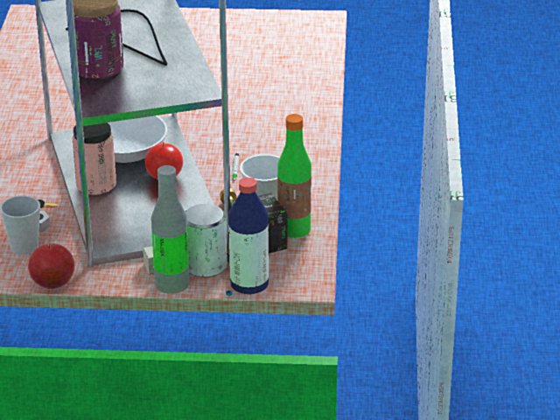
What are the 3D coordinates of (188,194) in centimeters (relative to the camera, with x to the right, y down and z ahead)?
(-16.9, -2.8, 312.6)

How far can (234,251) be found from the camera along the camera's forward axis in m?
2.855

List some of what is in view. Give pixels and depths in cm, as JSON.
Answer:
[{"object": "can", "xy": [206, 240], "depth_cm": 288.6}]

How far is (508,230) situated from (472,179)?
258 millimetres

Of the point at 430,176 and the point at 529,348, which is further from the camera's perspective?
the point at 529,348

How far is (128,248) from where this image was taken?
2.984m

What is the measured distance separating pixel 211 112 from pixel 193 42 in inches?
15.66

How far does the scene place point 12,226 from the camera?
2.952 m

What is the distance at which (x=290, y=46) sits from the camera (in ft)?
11.927

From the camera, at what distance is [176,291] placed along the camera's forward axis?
9.498 ft

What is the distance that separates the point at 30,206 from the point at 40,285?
0.580 ft

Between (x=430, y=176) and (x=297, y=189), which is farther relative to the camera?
(x=430, y=176)

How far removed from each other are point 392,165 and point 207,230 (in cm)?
189.7

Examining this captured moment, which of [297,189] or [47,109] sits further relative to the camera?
[47,109]

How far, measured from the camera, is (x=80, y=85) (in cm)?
289.4

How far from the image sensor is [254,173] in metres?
3.134

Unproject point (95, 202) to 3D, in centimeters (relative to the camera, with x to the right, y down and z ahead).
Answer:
(-33.8, -1.4, 310.6)

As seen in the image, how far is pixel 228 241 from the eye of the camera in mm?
3010
